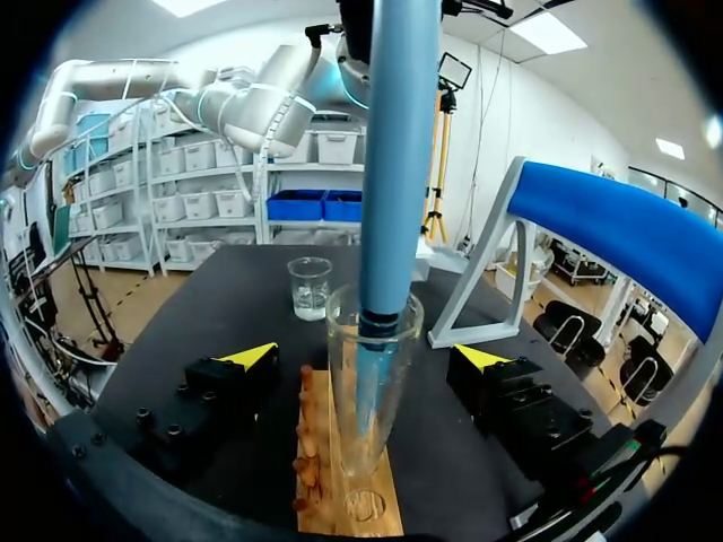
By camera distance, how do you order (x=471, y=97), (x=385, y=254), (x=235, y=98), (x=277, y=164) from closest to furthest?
(x=385, y=254)
(x=235, y=98)
(x=277, y=164)
(x=471, y=97)

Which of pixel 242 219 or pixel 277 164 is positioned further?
pixel 242 219

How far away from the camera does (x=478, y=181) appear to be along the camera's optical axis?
228.9 centimetres

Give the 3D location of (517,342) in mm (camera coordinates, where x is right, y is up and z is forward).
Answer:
(249, -130, 319)

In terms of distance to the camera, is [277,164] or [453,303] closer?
[453,303]

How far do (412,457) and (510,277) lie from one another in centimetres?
209.2

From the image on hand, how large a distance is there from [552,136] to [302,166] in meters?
3.17

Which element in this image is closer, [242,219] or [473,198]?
[242,219]

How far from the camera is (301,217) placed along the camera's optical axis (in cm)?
166.9

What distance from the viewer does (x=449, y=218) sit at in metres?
2.42

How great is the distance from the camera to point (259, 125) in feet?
0.72

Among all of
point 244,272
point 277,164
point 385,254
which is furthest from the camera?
point 277,164

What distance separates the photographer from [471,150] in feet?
6.99

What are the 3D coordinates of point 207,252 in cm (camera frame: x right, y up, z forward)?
(-134.4, 9.8, 169.0)

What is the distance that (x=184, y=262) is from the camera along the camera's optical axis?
1.77m

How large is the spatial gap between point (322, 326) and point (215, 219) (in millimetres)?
1787

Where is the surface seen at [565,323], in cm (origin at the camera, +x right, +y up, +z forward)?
(85.3, -25.6, 73.3)

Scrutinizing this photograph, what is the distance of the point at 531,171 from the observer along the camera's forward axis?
8.11 inches

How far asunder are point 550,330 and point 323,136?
173.8 centimetres

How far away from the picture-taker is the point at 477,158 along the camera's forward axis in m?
2.16

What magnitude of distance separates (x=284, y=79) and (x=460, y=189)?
2431mm

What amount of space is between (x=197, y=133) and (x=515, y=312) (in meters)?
2.65

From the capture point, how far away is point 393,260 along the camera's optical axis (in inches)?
2.45
